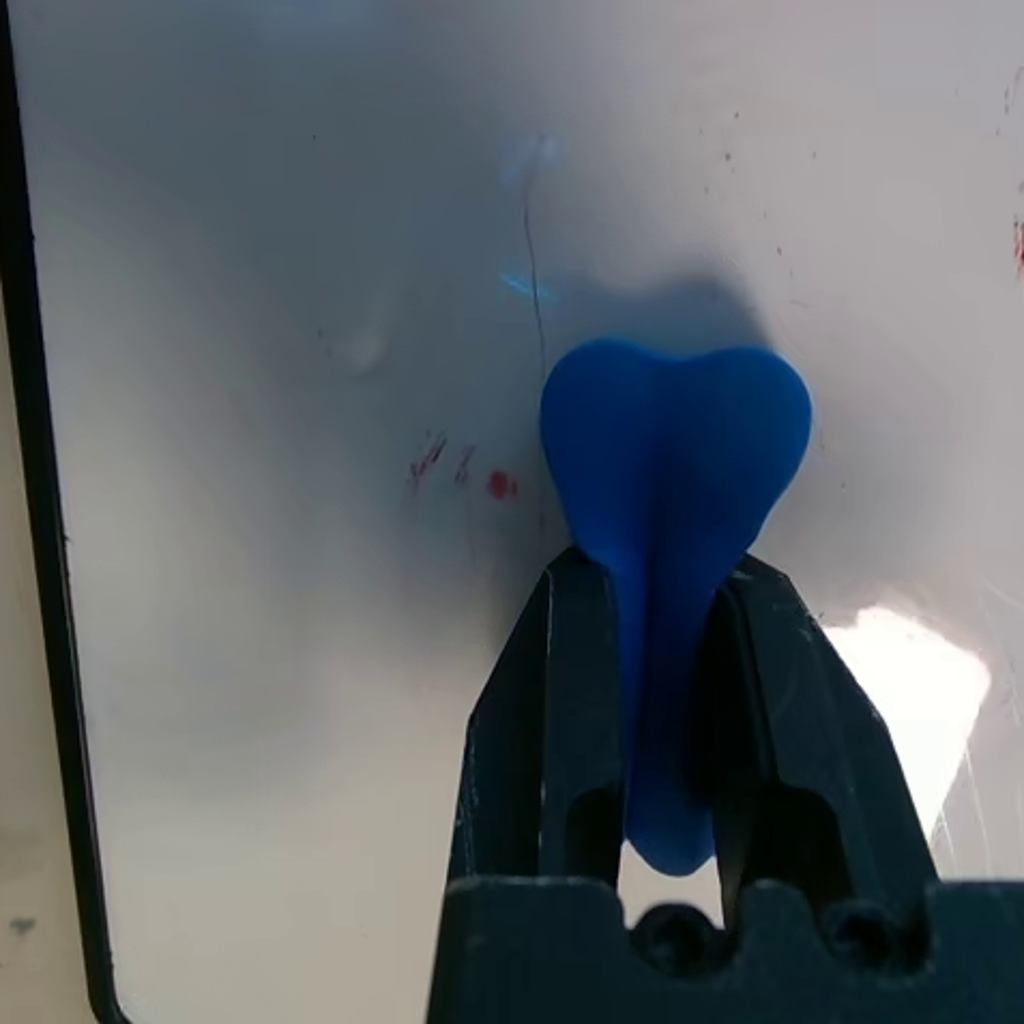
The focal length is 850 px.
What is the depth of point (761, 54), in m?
0.113
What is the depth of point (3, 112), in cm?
11.3
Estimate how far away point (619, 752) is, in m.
0.082
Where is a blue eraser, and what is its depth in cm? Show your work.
Pixel: (670, 460)
Endpoints: (656, 865), (678, 355)
Size in pixels = √((678 − 656)² + (865 − 355)²) = 510 px
Real size ≈ 7.0 cm
Distance = focal length × real size ÷ size in pixels = 850 × 7.0 ÷ 510 = 11.7 cm
